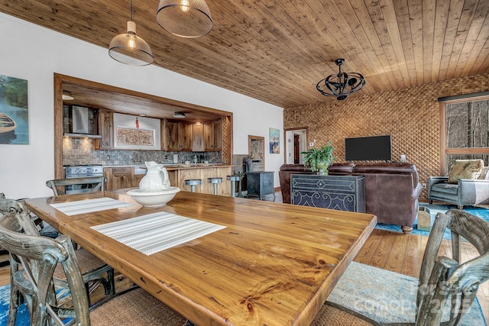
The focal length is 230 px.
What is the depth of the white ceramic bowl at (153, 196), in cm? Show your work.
Edge pixels: (126, 193), (180, 190)
True size ≈ 30.9 cm
Apparent size = √((180 - 126)² + (193 - 190)²) = 54 px
Distance = focal length × true size / apparent size = 230 × 30.9 / 54 = 131.6 cm
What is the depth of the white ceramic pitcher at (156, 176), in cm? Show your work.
Edge pixels: (139, 183), (170, 183)
True size ≈ 19.2 cm
Apparent size = 170 - 139 = 31 px
Distance = focal length × true size / apparent size = 230 × 19.2 / 31 = 142.5 cm
